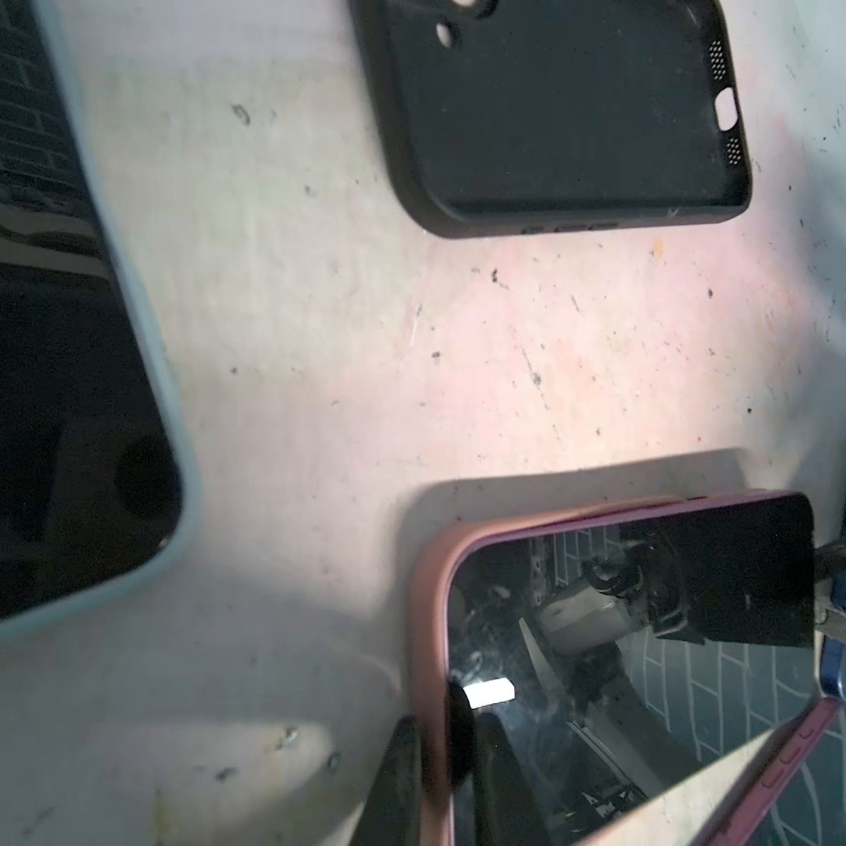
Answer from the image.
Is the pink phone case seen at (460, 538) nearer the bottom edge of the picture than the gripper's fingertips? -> No.
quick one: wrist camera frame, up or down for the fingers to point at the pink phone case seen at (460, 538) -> Up.
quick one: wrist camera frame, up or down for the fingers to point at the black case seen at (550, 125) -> Up.
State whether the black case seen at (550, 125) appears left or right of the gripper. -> Right.
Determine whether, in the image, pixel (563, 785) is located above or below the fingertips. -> Below.
